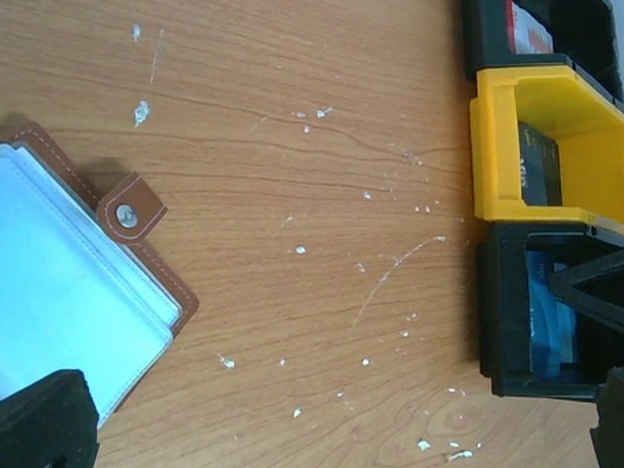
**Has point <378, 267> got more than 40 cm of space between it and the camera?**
no

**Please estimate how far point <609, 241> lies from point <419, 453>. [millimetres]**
220 mm

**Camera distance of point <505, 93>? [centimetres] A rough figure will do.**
40 cm

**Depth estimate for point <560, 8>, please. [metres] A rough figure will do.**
0.51 m

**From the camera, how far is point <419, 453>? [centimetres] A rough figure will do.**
34 cm

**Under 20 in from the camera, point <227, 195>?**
yes

